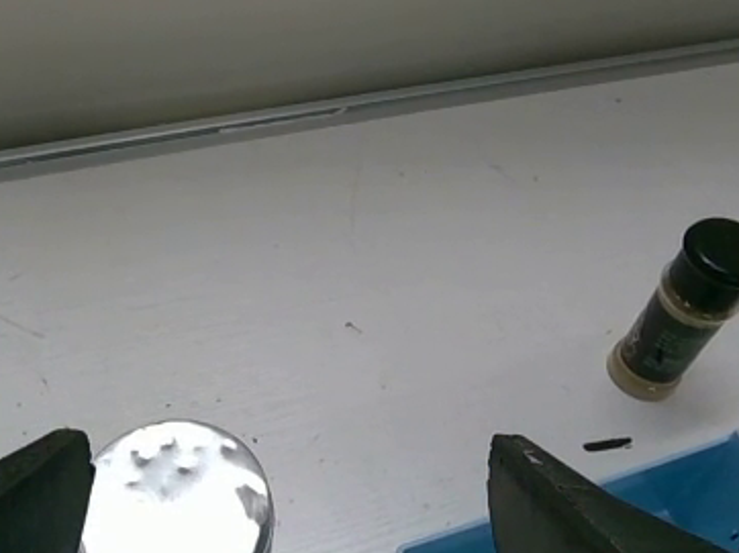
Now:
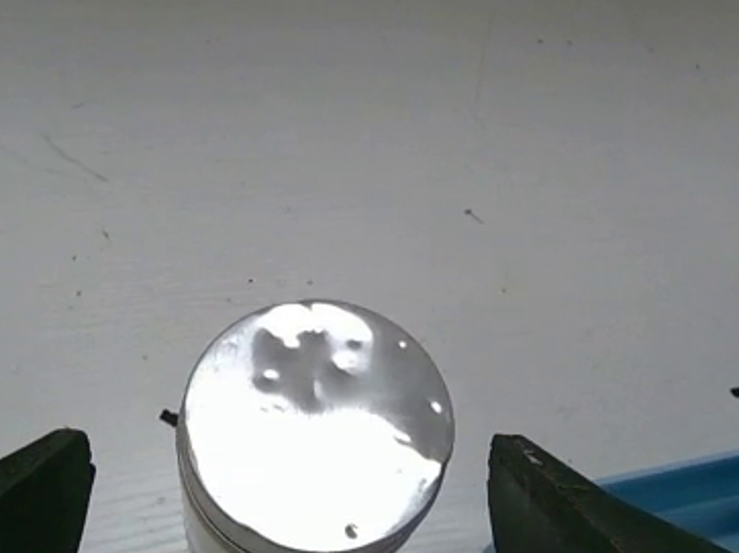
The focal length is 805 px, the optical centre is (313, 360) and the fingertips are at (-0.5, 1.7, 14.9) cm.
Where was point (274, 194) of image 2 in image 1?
[184, 330]
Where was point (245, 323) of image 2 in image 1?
[116, 443]
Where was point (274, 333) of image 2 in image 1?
[134, 448]
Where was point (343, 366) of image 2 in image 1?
[187, 466]
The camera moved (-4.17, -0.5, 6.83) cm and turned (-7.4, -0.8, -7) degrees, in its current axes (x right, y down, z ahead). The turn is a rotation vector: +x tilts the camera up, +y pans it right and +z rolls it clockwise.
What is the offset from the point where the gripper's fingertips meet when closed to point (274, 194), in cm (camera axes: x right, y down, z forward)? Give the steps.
Match in image 1: (184, 330)
Lens distortion: small
With the camera's turn undone = (184, 330) rotated by (7.4, 0.8, 7) degrees = (205, 210)
Disparity in x = 205 − 274 = -69 px
Pixels from centre = 205 − 313 = -108 px
Depth = (focal length × move right − pixels from centre × move ahead) ÷ disparity = (805 × (-4.17) − (-108) × 6.83) ÷ (-69) = (-3356.85 − (-737.64)) ÷ (-69) = -2619.21 ÷ (-69) = 38.0 cm
Right of the camera = (x − centre x) × depth ÷ focal length = (274 − 313) × 38.0 ÷ 805 = -1.8 cm
Down from the camera = (y − centre y) × depth ÷ focal length = (194 − 360) × 38.0 ÷ 805 = -7.8 cm
Offset = (right, down, depth) − fingertips = (-1.8, -7.8, 38.0) − (-0.5, 1.7, 14.9) = (-1.3, -9.5, 23.1) cm
Between the fingers? no
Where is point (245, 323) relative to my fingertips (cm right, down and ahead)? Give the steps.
Match in image 1: (116, 443)
Lens distortion: small
With the camera's turn undone = (116, 443) rotated by (7.4, 0.8, 7) degrees = (126, 315)
Disparity in x = 126 − 245 = -119 px
Pixels from centre = 126 − 313 = -187 px
Depth = (focal length × move right − pixels from centre × move ahead) ÷ disparity = (805 × (-4.17) − (-187) × 6.83) ÷ (-119) = (-3356.85 − (-1277.21)) ÷ (-119) = -2079.64 ÷ (-119) = 17.5 cm
Right of the camera = (x − centre x) × depth ÷ focal length = (245 − 313) × 17.5 ÷ 805 = -1.5 cm
Down from the camera = (y − centre y) × depth ÷ focal length = (323 − 360) × 17.5 ÷ 805 = -0.8 cm
Offset = (right, down, depth) − fingertips = (-1.5, -0.8, 17.5) − (-0.5, 1.7, 14.9) = (-1.0, -2.5, 2.6) cm
Between the fingers? no
